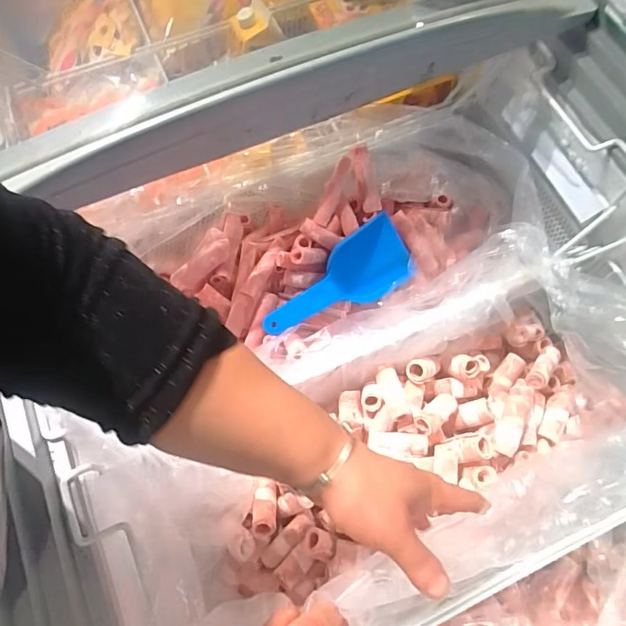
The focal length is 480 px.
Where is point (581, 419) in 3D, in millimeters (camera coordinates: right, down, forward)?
(341, 135, 611)

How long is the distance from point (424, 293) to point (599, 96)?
318 mm

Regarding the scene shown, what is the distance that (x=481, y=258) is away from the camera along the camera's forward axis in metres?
0.610

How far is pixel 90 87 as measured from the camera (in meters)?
0.734

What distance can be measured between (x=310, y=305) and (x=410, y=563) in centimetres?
35.3

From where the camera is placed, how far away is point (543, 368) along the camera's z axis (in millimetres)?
603

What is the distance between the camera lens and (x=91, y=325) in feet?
0.878

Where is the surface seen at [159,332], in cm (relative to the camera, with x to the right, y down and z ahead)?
(-8.9, 1.1, 28.0)

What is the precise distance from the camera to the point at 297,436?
32.0 cm

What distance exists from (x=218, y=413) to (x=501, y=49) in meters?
0.508

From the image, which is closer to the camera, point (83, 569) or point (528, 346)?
point (83, 569)

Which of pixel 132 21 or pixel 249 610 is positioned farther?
pixel 132 21

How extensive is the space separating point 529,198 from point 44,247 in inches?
21.54

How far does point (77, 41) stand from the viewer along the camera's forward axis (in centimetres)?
96.0

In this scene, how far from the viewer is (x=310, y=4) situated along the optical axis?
0.794m

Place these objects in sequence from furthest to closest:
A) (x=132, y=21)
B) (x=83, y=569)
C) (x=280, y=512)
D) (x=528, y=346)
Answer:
(x=132, y=21), (x=528, y=346), (x=280, y=512), (x=83, y=569)

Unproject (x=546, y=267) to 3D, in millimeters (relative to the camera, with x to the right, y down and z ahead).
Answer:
(285, -56, 589)

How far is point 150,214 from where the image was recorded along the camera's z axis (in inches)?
25.33

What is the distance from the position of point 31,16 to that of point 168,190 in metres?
0.651

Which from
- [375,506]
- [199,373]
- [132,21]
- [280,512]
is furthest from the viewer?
[132,21]

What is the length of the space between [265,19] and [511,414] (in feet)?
2.197

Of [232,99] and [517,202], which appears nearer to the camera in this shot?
[232,99]

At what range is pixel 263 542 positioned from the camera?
1.793 feet
